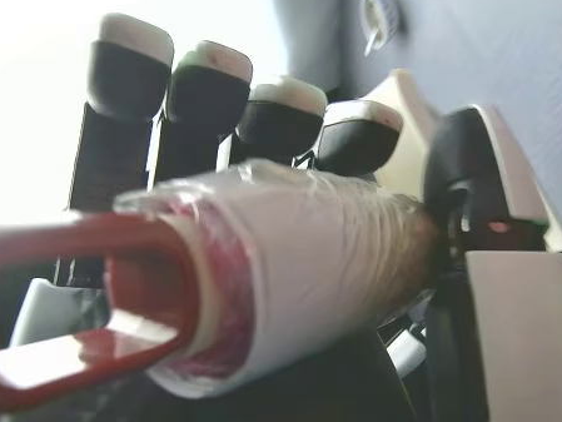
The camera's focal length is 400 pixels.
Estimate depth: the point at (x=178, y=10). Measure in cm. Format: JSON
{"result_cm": 39.3}
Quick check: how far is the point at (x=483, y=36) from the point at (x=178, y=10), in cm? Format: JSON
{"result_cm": 27.2}
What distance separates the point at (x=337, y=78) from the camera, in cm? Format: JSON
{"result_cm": 53.1}
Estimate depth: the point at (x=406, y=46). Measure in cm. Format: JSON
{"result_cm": 34.7}
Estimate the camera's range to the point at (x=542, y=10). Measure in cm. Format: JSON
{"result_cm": 20.3}
